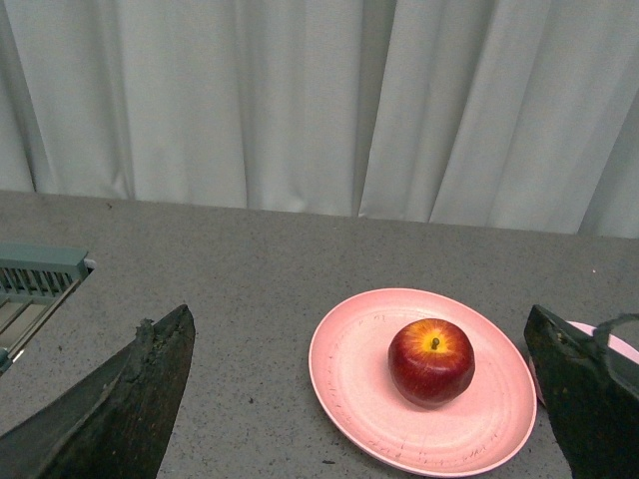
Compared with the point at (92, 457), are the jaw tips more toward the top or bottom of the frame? top
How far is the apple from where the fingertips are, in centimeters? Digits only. 28.8
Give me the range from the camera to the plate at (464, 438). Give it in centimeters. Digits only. 36.7
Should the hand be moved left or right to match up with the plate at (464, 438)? right
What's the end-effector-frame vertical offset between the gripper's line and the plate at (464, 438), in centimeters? down: 27.2
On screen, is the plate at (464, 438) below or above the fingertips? below
